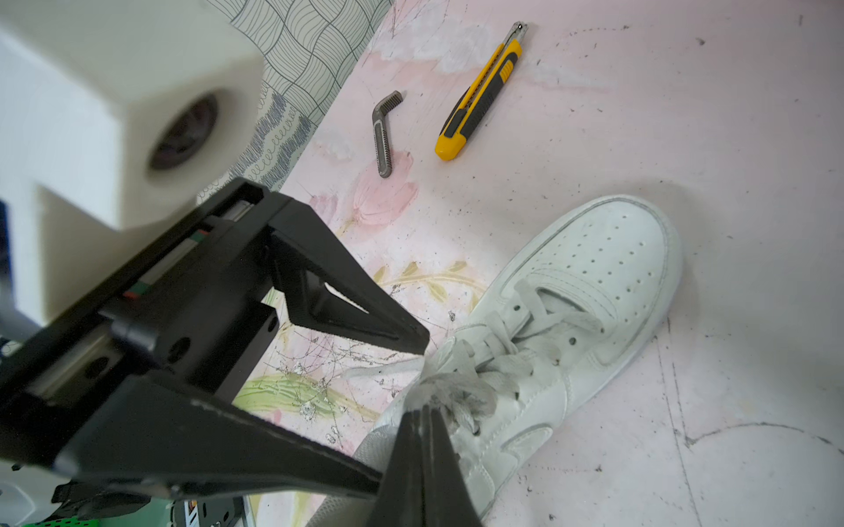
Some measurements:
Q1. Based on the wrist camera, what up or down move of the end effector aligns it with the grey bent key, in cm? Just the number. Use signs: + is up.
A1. 8.5

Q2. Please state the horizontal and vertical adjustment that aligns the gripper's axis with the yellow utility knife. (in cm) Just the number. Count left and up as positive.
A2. [-5.6, 8.3]

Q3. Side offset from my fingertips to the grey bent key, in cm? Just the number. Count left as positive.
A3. 4.1

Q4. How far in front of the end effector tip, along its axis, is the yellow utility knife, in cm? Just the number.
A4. 28.7

